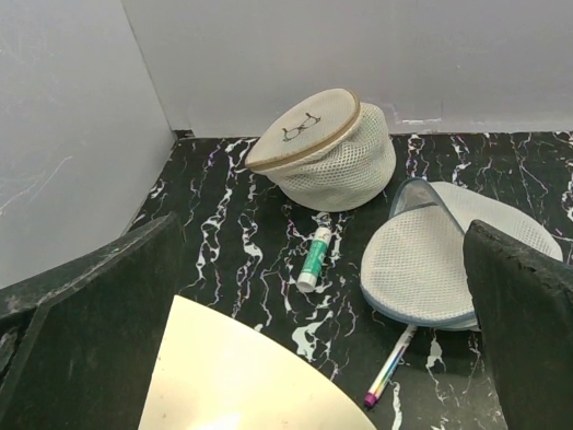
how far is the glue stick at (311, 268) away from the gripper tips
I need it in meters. 0.372 meters
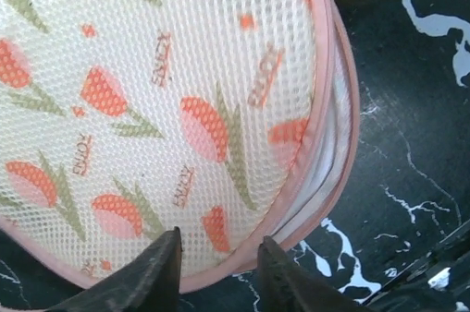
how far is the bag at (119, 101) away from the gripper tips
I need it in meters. 0.079 meters
